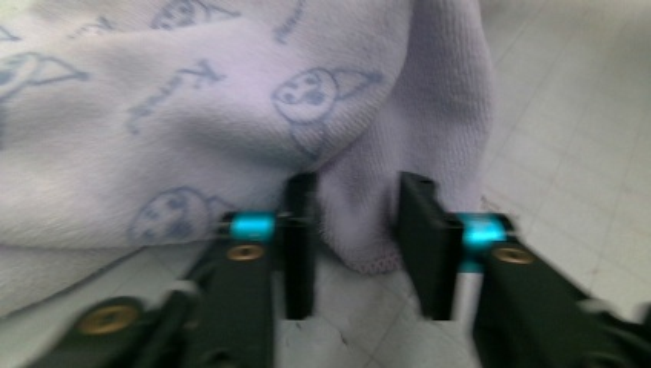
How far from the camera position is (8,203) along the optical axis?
0.084 metres

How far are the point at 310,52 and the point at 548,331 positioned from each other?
0.276 feet

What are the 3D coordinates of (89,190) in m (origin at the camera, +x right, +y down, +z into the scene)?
(-0.062, 0.002, 0.087)

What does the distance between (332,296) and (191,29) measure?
93 mm

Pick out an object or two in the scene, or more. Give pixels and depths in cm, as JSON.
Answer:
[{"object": "cloth", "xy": [361, 230], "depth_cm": 9.4}]

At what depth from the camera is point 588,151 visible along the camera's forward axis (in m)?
0.144

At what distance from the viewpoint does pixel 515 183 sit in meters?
0.131

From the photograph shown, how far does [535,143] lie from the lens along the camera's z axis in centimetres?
14.4

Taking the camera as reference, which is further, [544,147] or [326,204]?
[544,147]

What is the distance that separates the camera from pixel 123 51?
3.74 inches

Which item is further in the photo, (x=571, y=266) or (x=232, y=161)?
(x=571, y=266)

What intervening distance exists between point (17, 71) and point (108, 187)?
0.140ft

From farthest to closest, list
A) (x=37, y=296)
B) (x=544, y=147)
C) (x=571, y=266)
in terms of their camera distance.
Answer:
1. (x=544, y=147)
2. (x=571, y=266)
3. (x=37, y=296)

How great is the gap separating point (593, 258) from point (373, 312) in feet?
0.264

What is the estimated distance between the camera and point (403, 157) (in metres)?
0.098

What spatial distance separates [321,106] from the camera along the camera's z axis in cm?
9.0

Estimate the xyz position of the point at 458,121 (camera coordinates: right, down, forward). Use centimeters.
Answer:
(3.8, -1.8, 9.6)

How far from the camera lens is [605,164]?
0.458 feet
